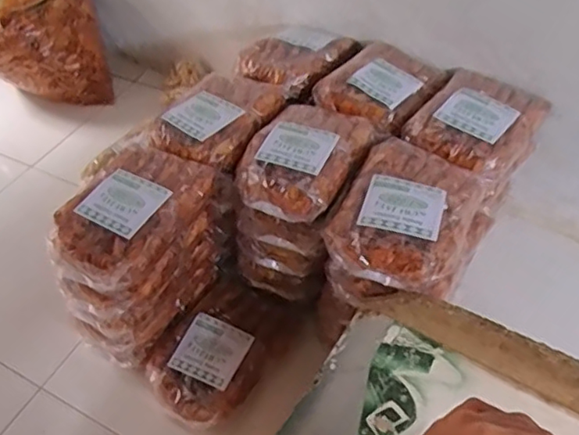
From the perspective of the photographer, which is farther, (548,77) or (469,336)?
(548,77)

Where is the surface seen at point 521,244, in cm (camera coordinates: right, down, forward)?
(39.2, 4.5, 107.5)

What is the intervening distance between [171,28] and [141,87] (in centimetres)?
16.8

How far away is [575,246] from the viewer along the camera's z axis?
109.5 centimetres

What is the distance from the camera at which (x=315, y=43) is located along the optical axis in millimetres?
1086

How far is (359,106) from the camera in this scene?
0.946 m

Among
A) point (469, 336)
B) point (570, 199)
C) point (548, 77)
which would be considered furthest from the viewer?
point (570, 199)

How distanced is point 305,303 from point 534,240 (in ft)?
1.447

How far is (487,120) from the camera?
3.016 ft

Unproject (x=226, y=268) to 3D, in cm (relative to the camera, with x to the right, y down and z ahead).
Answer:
(-11.7, 9.0, 101.0)

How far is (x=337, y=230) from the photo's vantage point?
767 mm

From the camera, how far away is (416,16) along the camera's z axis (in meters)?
1.048

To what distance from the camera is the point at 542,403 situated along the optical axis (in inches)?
27.48

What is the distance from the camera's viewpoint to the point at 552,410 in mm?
687

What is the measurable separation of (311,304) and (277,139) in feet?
0.878

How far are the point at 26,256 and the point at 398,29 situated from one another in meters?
0.961

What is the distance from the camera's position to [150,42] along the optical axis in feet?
4.783

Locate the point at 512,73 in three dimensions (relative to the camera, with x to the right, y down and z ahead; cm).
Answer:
(35.8, -23.9, 100.9)

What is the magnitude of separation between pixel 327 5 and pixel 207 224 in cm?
55.0

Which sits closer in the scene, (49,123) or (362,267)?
(362,267)

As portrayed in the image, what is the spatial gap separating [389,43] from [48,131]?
2.859 feet

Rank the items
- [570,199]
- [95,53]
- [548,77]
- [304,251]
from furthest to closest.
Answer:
[95,53], [570,199], [548,77], [304,251]

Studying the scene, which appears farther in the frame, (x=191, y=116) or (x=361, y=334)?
(x=191, y=116)
